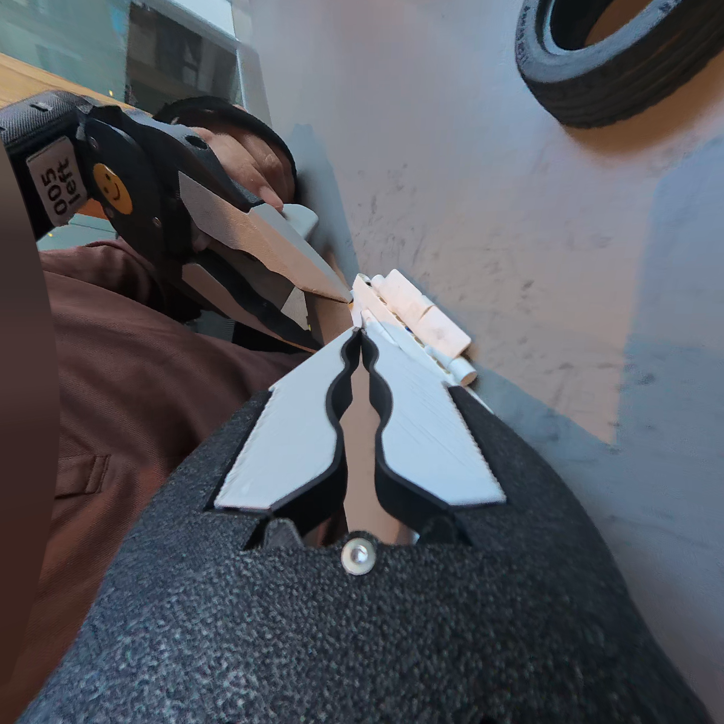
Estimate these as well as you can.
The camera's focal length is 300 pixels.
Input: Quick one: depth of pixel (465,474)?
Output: Somewhere near 7.0cm.
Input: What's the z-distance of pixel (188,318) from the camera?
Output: The camera is 42.4cm from pixel (188,318).
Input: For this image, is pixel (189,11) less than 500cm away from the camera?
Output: Yep.
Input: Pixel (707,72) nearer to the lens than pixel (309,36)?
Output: Yep.
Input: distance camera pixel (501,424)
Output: That's 8.4cm.
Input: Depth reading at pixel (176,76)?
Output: Approximately 312.5cm.
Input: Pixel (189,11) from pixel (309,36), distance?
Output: That's roughly 435.9cm.
